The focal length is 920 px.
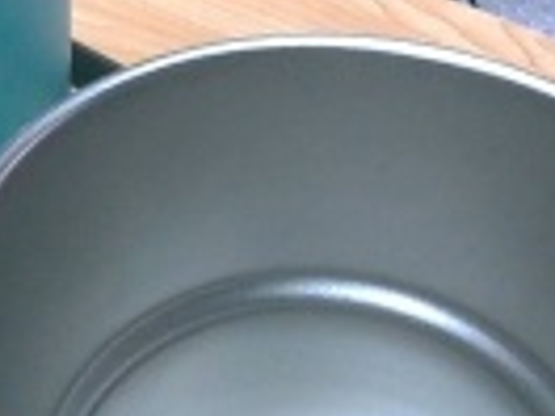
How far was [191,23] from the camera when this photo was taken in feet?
1.244

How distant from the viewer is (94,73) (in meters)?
0.175

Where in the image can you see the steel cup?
[372,405]

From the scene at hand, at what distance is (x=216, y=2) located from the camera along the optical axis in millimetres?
391

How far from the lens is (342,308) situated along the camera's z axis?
131 millimetres

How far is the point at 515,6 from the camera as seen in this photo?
1595mm

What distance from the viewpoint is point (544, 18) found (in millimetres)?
1567
